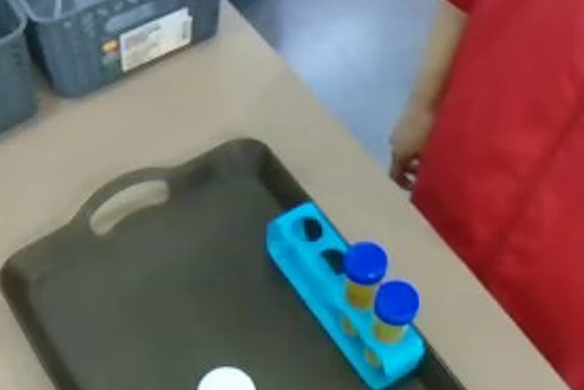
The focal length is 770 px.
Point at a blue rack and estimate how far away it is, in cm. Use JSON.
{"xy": [305, 244], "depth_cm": 65.0}
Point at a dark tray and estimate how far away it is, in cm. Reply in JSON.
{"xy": [128, 312], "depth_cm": 67.1}
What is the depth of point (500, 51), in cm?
63.3
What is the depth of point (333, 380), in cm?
66.0
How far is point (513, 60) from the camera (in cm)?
62.2
